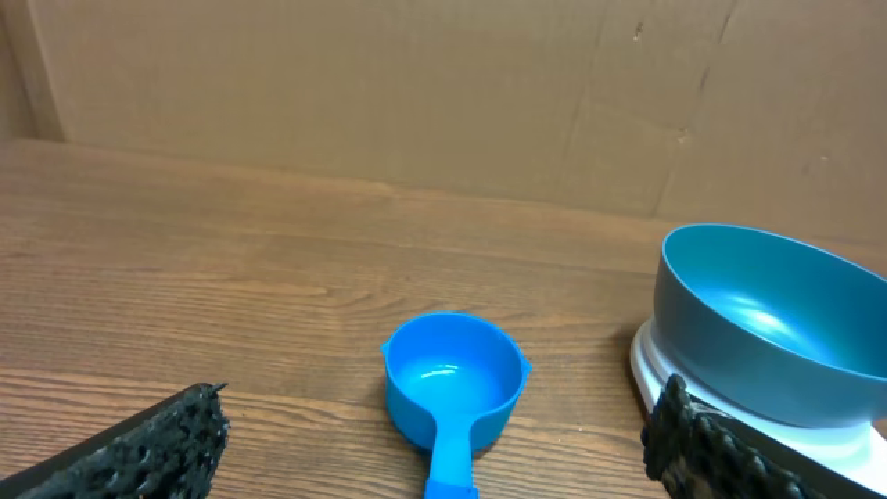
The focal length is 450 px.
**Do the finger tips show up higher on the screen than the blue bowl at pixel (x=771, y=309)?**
No

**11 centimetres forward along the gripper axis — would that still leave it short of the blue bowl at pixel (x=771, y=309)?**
Yes

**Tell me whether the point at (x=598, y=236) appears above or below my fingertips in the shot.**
Above

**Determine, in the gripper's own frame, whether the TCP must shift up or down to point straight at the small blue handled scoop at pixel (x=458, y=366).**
Down

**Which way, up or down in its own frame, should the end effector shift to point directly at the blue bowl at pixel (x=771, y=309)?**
Down

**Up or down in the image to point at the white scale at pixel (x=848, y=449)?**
Down

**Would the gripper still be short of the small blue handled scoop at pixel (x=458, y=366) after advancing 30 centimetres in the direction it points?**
No

